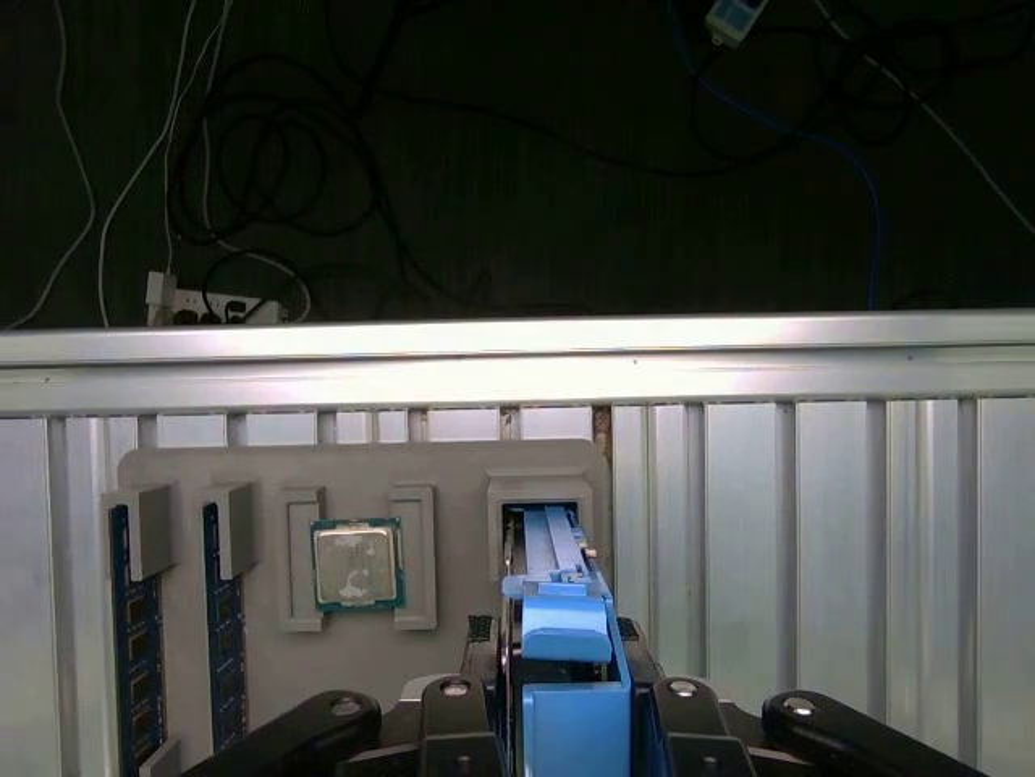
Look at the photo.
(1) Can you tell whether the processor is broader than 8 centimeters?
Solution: No
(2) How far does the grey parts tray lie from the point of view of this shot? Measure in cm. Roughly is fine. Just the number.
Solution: 27
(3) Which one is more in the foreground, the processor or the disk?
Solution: disk
